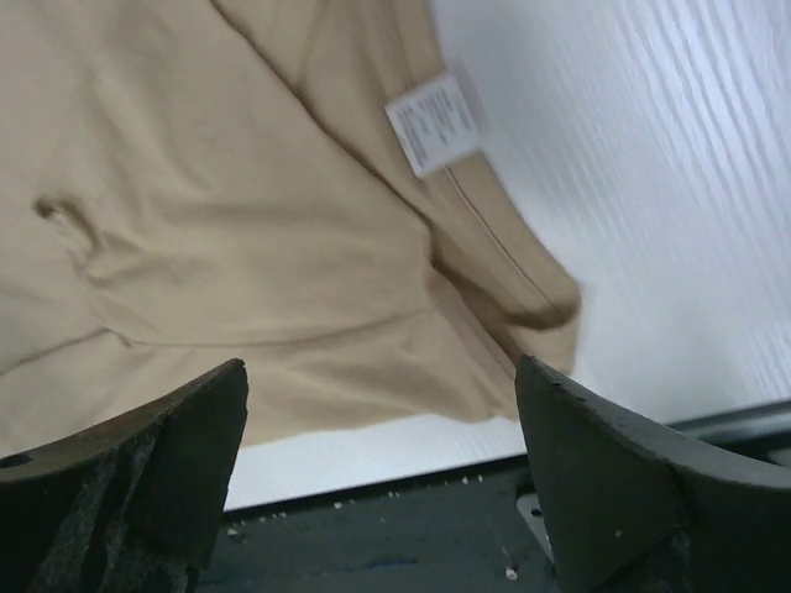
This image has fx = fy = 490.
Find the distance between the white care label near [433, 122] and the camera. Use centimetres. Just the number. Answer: 19.6
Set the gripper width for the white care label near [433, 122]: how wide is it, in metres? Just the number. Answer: 0.030
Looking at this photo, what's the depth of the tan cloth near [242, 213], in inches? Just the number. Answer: 9.5
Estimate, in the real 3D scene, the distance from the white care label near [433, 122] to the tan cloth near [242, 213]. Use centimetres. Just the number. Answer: 10.6
